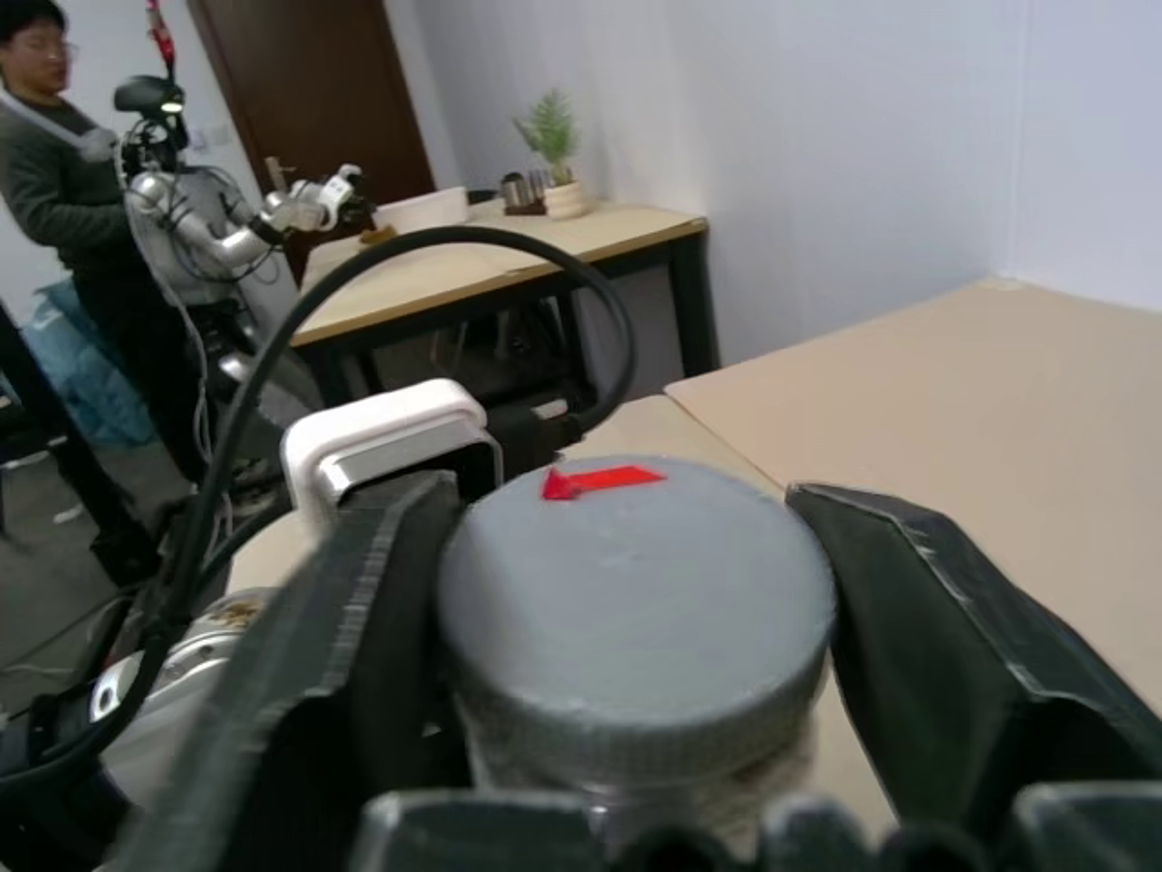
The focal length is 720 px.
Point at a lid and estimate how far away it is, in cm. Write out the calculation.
Pixel: (632, 584)
Opposite edges: (443, 622), (832, 622)
Span in the image = 832 - 443 = 389 px
Actual span ≈ 4.2 cm
Distance from the camera = focal length * actual span / span in the image = 720 * 4.2 / 389 = 7.8 cm
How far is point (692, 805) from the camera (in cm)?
7.0
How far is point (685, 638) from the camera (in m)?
0.08
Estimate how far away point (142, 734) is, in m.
0.24
